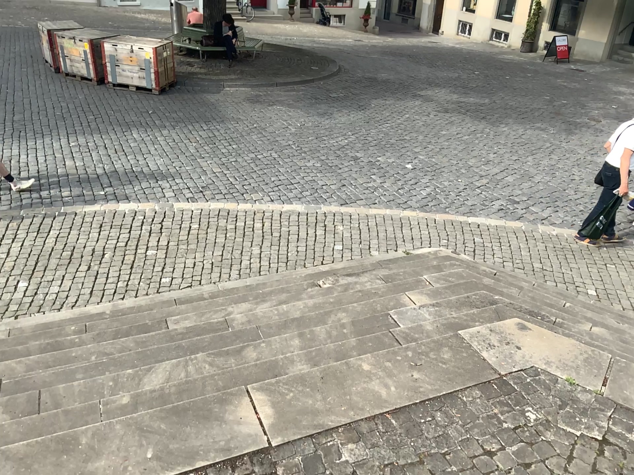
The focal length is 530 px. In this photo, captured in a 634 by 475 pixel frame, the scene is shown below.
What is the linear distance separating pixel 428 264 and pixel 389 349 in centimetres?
210

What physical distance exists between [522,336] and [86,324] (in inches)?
118

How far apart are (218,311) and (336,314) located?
959 mm

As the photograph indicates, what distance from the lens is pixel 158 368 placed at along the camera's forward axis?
276 cm

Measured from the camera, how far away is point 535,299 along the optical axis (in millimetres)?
3572

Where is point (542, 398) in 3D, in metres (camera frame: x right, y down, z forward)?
(1.07, 0.74, 2.44)

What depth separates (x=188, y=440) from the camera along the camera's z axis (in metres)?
2.09

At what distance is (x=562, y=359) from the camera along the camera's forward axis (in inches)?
105

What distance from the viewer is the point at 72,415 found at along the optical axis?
7.48ft

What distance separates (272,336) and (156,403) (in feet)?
3.15

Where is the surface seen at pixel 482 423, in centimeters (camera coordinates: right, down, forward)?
(74, 80, 229)

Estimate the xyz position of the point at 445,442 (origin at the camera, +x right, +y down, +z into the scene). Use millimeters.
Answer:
(555, 849, 2182)

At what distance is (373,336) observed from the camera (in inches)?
116

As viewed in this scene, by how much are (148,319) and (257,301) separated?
817mm

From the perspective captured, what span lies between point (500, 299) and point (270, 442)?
1.98 metres

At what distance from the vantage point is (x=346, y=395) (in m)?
2.37

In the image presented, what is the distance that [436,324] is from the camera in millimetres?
2984

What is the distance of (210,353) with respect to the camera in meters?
2.96
